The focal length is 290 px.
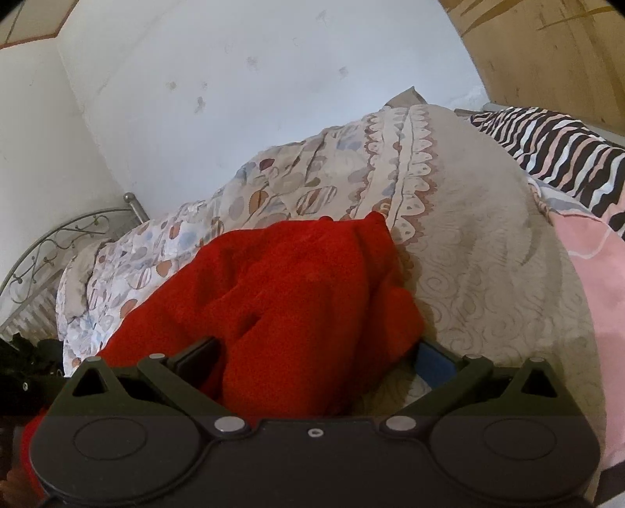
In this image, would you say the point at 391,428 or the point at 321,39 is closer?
the point at 391,428

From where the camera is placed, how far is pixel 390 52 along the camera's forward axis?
1.03 metres

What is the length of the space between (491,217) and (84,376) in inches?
10.60

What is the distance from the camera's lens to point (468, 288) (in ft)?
0.51

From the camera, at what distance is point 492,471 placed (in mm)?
38

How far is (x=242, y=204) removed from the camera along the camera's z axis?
615 millimetres

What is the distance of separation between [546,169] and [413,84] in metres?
1.09

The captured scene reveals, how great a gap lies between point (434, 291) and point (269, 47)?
4.899 feet

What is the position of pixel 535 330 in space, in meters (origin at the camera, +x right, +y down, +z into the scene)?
(0.099, 0.028, 0.102)

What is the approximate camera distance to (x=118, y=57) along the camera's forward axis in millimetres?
1223

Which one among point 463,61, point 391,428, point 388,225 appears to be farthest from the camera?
point 463,61

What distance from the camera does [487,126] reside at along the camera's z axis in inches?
19.97

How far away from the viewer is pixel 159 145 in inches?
60.74

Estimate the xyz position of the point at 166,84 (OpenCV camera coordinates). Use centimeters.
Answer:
(-88.1, -108.6, 131.7)

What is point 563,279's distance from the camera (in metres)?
0.11

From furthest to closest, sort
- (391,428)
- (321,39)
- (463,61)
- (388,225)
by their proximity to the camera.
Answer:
(321,39) > (463,61) > (388,225) > (391,428)

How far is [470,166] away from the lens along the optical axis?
308 mm

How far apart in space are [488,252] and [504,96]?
114.3cm

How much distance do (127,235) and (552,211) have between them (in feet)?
4.01

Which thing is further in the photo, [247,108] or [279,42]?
[247,108]

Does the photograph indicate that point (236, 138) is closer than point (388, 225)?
No

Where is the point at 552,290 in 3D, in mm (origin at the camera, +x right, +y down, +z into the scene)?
(121, 11, 112)

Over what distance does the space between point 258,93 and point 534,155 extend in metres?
1.35
